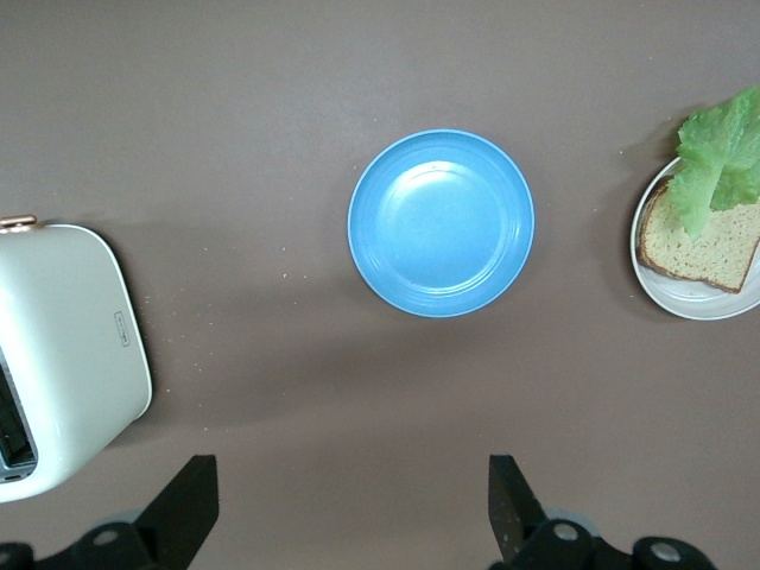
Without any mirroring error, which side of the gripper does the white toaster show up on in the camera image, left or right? left
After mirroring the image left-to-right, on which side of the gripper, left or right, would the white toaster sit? right
